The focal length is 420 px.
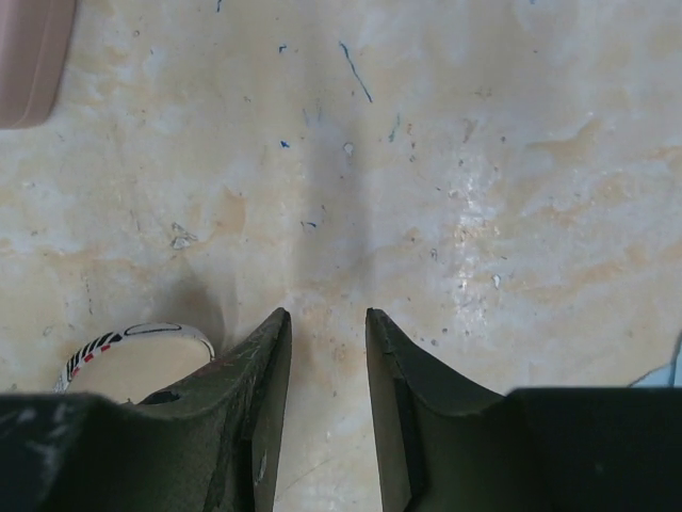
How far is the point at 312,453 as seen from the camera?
0.21m

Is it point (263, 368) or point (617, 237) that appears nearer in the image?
point (263, 368)

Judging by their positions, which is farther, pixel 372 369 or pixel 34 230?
pixel 34 230

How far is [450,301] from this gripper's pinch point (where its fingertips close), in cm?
6.3

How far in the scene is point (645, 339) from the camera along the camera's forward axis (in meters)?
0.18

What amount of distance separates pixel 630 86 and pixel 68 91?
0.22 meters

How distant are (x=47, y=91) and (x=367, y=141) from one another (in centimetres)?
12.5

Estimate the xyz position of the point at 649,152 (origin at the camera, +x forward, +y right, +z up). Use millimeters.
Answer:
(161, 120, 42)

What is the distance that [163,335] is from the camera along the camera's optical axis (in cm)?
17.2

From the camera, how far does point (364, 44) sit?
15.5cm

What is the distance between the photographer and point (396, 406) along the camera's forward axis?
78mm

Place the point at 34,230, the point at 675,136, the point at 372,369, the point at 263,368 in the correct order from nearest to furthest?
the point at 263,368 → the point at 372,369 → the point at 675,136 → the point at 34,230

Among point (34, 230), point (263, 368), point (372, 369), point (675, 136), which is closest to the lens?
point (263, 368)

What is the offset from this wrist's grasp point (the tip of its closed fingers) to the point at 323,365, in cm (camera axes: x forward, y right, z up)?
(4.9, -0.5, -3.0)

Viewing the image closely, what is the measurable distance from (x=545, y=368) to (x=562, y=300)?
3.4 centimetres

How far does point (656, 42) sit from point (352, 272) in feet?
0.47

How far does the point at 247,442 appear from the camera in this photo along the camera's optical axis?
0.07 meters

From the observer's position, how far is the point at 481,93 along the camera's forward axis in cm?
15.8

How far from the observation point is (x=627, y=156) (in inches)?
6.37

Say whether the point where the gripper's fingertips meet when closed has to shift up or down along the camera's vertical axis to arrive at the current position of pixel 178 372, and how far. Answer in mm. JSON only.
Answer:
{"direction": "down", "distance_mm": 33}

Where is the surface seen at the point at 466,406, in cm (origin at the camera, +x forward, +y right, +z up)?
(6.6, 2.0, -2.3)

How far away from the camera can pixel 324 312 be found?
19.0cm

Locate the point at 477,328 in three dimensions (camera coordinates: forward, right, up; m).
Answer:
(0.188, 0.062, -0.031)

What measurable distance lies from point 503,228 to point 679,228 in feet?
0.23

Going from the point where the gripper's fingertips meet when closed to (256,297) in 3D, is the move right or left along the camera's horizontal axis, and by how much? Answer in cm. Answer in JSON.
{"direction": "left", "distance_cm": 3.5}

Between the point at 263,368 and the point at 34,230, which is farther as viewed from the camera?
the point at 34,230

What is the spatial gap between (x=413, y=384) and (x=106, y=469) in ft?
0.19
